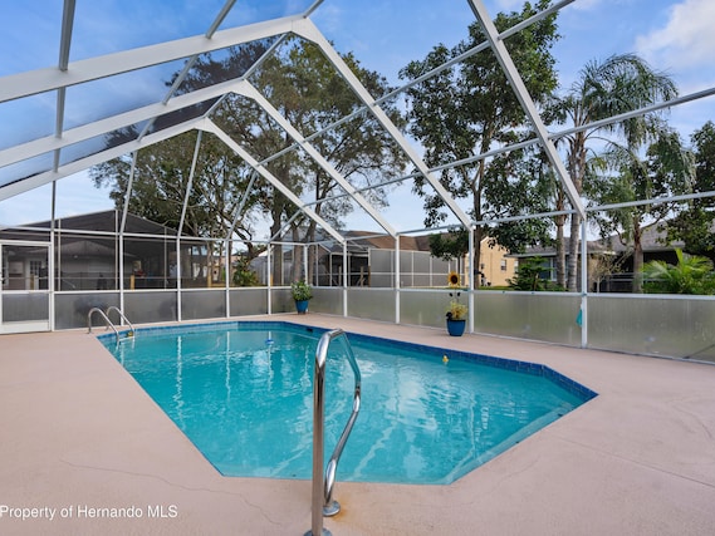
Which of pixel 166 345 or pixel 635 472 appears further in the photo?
pixel 166 345

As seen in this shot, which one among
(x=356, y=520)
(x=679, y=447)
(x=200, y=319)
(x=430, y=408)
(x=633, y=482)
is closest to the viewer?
(x=356, y=520)

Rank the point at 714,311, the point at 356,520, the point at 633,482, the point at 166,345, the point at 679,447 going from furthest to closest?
the point at 166,345
the point at 714,311
the point at 679,447
the point at 633,482
the point at 356,520

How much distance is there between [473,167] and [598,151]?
2.89 m

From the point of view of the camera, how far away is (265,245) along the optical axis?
1307 centimetres

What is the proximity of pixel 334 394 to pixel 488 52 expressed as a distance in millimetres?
8710

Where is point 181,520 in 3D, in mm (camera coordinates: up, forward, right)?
(-1253, 2130, -874)

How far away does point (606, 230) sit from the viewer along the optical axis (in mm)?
12843

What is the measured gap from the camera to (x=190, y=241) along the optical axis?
1154 cm

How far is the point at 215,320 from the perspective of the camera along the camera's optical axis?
11.5 meters

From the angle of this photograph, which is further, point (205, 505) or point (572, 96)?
point (572, 96)

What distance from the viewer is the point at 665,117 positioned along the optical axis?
862cm

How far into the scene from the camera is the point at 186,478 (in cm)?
260

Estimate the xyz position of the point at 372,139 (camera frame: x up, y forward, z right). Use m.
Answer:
(3.39, 11.44, 0.39)

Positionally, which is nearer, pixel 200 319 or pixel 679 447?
pixel 679 447

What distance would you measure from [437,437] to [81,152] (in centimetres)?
743

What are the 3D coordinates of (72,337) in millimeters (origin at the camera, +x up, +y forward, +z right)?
(-1397, 8639, -5766)

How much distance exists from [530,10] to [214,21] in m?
7.91

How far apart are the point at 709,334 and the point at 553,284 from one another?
4.90 metres

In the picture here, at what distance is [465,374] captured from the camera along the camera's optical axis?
20.9 ft

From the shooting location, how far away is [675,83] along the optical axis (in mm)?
7589

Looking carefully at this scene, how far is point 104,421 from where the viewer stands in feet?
12.1

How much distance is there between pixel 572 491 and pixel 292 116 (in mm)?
9590
